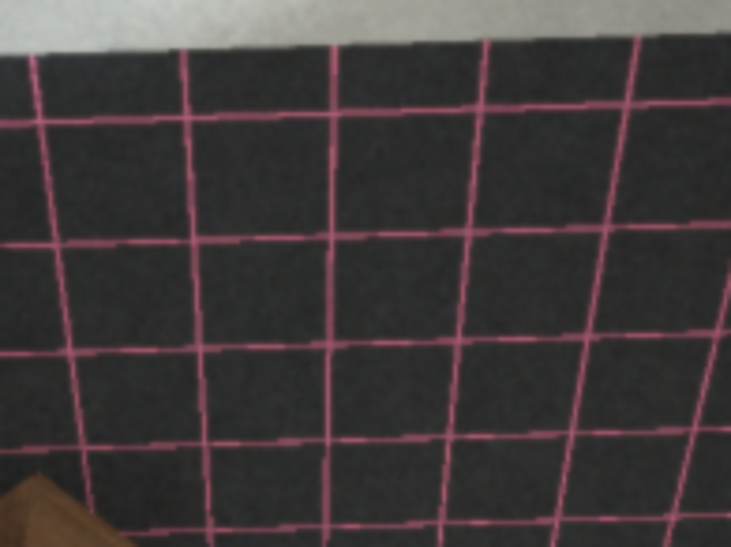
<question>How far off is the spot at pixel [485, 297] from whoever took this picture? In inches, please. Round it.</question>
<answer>That's 6 in.</answer>
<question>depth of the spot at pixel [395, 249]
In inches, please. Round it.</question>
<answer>About 6 in.</answer>
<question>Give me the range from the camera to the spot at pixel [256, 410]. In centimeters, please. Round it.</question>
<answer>It's 16 cm away.</answer>
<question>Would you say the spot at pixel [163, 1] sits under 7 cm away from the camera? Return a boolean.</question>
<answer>false</answer>
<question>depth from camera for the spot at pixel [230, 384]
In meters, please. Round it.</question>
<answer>Approximately 0.16 m.</answer>
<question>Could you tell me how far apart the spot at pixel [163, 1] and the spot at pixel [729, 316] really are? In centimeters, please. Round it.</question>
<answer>Roughly 8 cm in a straight line.</answer>
